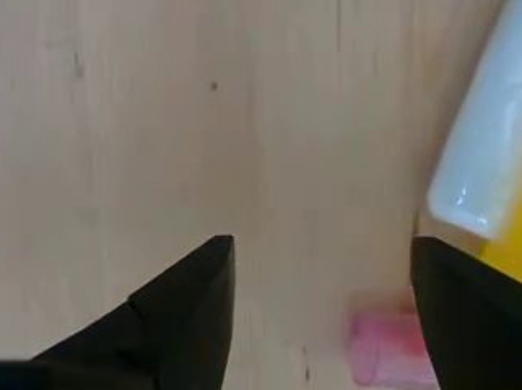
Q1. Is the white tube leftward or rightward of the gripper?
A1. right

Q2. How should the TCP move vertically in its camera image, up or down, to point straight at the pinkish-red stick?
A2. down

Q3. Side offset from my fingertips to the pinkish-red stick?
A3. 3.0 centimetres right

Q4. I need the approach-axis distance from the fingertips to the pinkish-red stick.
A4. approximately 5.9 centimetres

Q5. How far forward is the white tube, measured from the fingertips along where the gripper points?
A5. approximately 7.3 centimetres

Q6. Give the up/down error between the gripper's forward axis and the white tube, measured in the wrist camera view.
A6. 0.9 centimetres up

